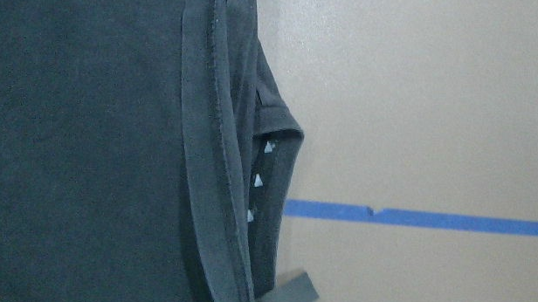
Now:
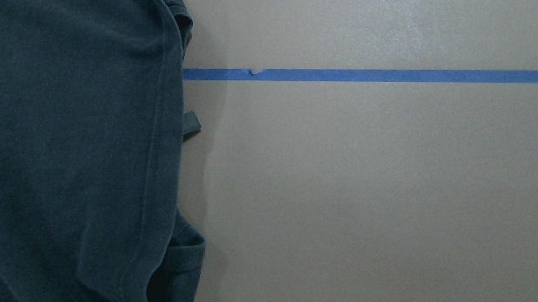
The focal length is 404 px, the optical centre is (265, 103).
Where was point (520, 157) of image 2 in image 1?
out of view
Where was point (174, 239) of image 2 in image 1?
out of view
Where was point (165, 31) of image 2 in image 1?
[272, 150]
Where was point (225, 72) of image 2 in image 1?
[339, 208]
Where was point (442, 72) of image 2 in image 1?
out of view
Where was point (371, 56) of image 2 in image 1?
[492, 201]
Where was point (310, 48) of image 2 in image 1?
[432, 185]
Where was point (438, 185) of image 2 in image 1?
out of view
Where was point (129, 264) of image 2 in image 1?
out of view
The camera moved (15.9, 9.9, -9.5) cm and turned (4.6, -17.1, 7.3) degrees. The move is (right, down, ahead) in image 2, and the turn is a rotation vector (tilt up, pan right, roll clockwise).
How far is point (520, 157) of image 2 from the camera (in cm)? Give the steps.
Same point in image 1: out of view, so can't triangulate
Depth by eye ≈ 27.2 cm
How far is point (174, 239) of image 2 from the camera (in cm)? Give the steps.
Same point in image 1: out of view, so can't triangulate
Depth by eye ≈ 27.1 cm
